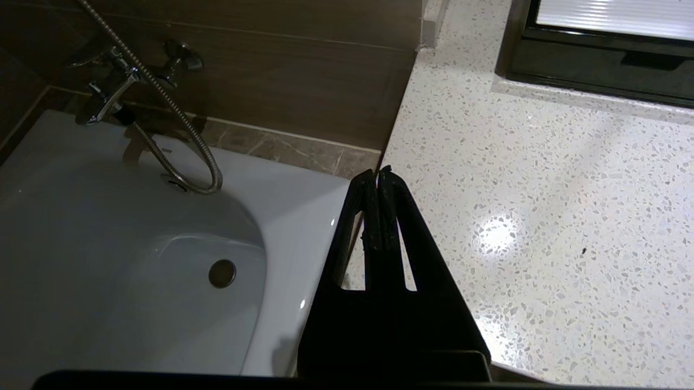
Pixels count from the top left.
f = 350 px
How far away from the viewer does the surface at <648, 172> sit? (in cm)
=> 31.1 cm
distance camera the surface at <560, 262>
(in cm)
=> 29.1 cm
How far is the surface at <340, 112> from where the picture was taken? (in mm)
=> 568 mm
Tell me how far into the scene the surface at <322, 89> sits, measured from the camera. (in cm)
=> 52.4 cm
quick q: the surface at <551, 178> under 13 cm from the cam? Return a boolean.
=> False
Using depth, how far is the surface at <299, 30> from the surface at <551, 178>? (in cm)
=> 33.9 cm
